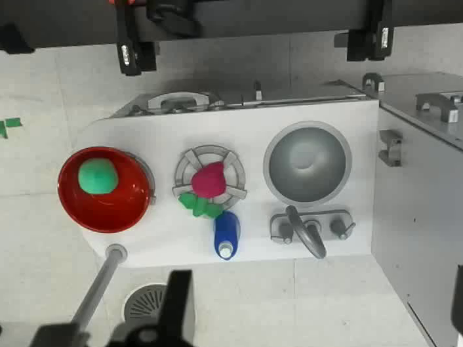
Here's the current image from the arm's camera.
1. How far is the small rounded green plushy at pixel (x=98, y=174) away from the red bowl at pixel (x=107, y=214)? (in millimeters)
93 mm.
